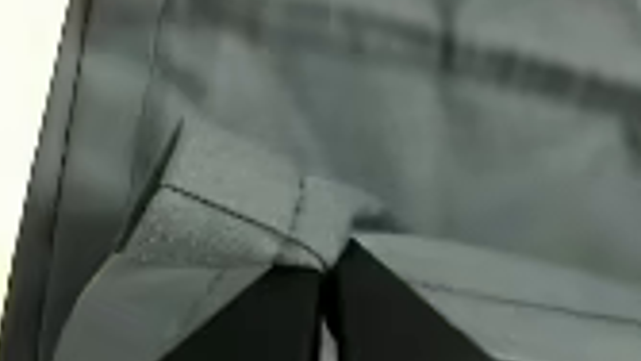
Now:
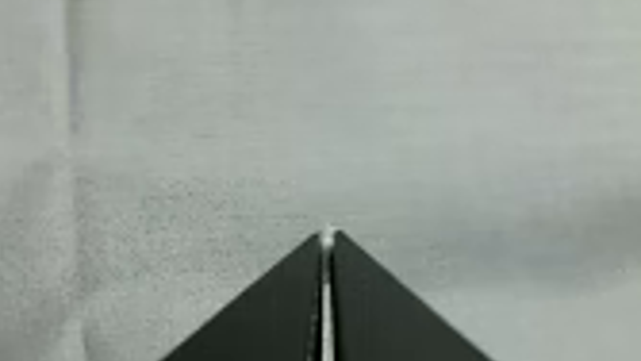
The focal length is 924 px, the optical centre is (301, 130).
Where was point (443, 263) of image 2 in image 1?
out of view
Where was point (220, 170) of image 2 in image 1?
out of view
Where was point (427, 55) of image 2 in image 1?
out of view
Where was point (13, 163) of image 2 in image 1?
out of view
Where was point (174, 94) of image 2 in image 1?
out of view
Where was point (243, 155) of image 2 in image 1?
out of view
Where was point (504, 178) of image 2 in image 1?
out of view
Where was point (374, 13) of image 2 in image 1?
out of view
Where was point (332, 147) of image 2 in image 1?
out of view
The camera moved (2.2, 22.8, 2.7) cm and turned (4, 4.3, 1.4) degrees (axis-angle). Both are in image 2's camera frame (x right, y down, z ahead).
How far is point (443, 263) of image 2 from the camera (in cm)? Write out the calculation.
In image 1: out of view, so can't triangulate
Estimated depth: about 31.0 cm
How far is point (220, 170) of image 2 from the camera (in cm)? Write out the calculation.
In image 1: out of view, so can't triangulate
Estimated depth: about 28.9 cm
